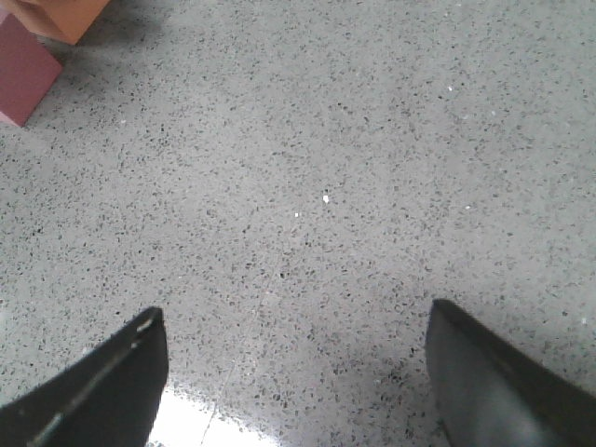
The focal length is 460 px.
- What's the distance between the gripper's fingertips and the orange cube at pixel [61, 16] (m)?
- Estimated at 0.355 m.
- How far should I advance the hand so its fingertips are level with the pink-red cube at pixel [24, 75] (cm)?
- 25.7 cm from the fingertips.
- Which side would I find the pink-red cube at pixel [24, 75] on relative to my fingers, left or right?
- From what I can see, left.
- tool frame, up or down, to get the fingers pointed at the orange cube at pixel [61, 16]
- You'd move up.
